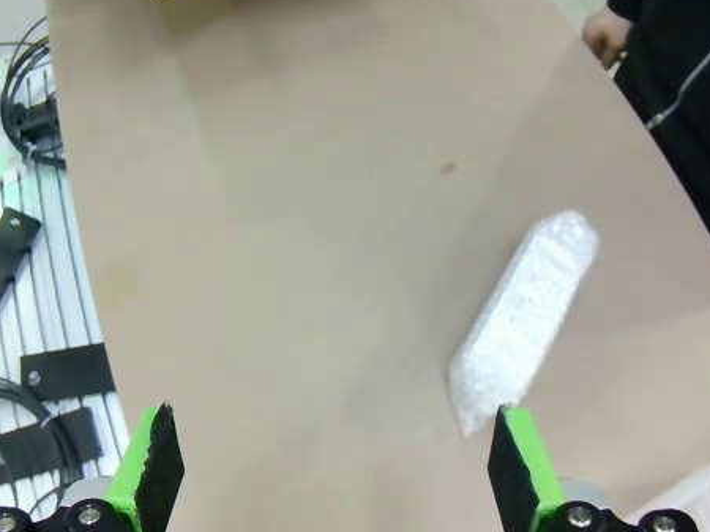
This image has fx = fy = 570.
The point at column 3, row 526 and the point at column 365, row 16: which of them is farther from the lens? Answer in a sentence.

Comparing how far the point at column 3, row 526 and the point at column 365, row 16 are from the camera, the farther is the point at column 365, row 16.

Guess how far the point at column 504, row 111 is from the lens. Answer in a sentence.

Relative to the camera, the point at column 504, row 111 sits at a depth of 571mm.

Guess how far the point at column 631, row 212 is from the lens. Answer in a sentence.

Looking through the camera, the point at column 631, row 212 is about 534mm away.

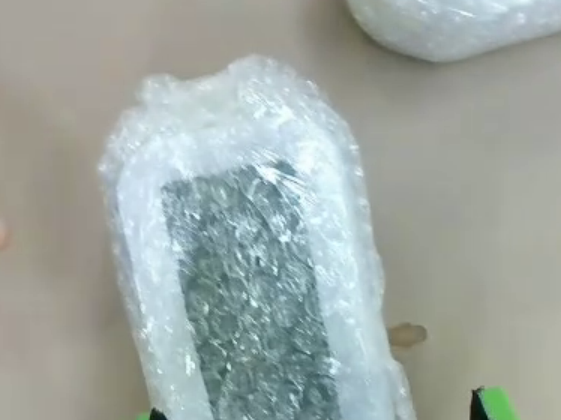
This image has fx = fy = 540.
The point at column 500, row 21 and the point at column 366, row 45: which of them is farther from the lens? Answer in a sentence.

Comparing how far the point at column 500, row 21 and the point at column 366, row 45 are from the camera, the farther is the point at column 366, row 45.

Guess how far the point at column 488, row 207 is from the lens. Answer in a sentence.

Relative to the camera, the point at column 488, row 207 sits at a depth of 206mm.

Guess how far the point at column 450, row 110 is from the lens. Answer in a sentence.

Looking through the camera, the point at column 450, row 110 is about 204mm away.

